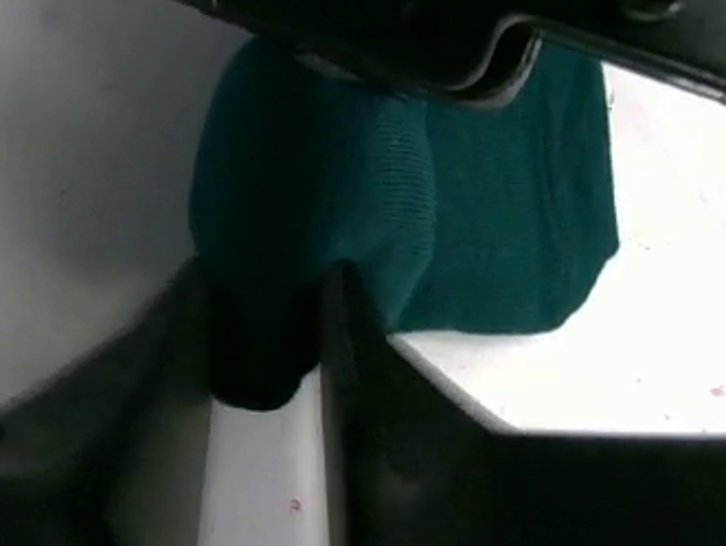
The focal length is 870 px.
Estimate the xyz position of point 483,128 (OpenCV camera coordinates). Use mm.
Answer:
(24, -29, 172)

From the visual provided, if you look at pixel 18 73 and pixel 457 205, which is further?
pixel 457 205

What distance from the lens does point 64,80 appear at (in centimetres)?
14.1

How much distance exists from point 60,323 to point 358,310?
5.7 centimetres

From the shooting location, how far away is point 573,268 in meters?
0.19

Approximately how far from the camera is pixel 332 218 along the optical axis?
0.13 meters

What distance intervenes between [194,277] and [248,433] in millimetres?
43

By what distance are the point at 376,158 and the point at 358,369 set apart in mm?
48

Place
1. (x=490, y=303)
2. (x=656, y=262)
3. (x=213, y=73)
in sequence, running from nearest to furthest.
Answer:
(x=213, y=73) → (x=490, y=303) → (x=656, y=262)

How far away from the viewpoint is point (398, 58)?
0.07m

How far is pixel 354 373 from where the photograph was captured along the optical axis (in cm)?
9.4

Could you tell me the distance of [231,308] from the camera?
0.438 ft

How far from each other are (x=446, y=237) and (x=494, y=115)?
0.03m

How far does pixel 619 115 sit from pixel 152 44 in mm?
114

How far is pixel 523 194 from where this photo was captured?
17.8 centimetres

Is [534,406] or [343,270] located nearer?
[343,270]

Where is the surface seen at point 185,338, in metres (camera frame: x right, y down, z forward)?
(-0.022, 0.008, 0.104)

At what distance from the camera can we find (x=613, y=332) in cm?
20.6

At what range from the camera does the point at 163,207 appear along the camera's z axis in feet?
0.50

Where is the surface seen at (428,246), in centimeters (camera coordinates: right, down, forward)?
(1.1, -0.5, 15.3)

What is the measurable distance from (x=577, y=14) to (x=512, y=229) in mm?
117

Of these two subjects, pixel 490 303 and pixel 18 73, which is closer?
pixel 18 73

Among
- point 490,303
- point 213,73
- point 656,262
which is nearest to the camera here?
point 213,73
